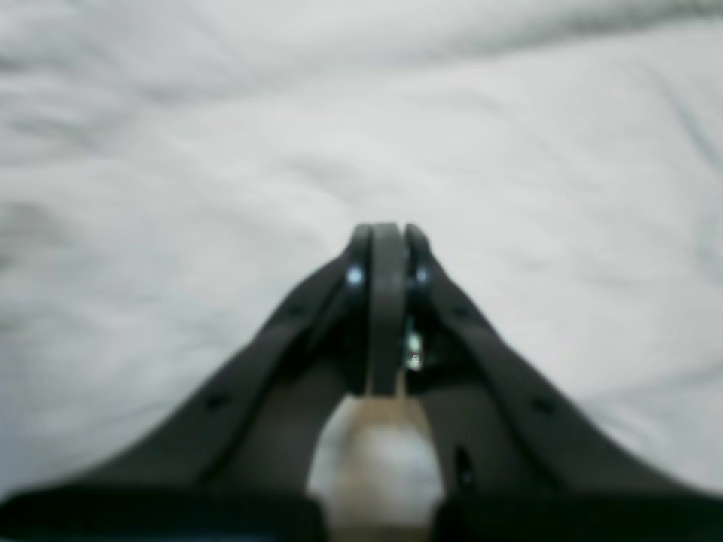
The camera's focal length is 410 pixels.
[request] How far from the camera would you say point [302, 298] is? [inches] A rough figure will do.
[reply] About 4 in.
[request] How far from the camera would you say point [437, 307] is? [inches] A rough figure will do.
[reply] About 3 in.
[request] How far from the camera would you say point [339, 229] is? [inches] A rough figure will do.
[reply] About 6 in.
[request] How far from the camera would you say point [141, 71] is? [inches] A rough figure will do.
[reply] About 5 in.
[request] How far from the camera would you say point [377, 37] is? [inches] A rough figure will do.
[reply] About 5 in.
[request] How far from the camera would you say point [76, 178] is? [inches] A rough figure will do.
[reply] About 6 in.
